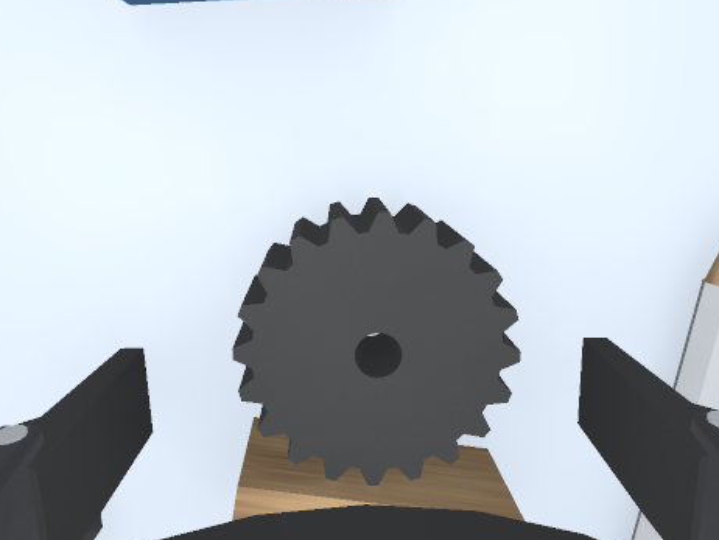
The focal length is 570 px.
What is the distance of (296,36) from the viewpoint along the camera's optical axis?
0.12m

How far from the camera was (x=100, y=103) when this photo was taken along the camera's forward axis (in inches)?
4.61

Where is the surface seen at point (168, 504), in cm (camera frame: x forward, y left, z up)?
(14.1, 4.7, -5.7)

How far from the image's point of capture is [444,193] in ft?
0.41

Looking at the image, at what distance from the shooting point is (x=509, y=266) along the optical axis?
5.19 inches

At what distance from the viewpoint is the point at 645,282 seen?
13.5 centimetres

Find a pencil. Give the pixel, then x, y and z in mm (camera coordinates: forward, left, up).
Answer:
(710,347), at (130, -78, -17)

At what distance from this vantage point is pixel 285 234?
0.13m

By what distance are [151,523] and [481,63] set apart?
0.436ft

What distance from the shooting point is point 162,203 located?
12.3cm

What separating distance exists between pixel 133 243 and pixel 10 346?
0.04 metres

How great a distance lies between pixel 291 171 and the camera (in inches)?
4.85

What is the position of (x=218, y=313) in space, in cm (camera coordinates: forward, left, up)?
(13.0, 3.2, -1.0)

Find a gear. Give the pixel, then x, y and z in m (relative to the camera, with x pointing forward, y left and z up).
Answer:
(385,378), at (0.112, -0.005, -0.021)
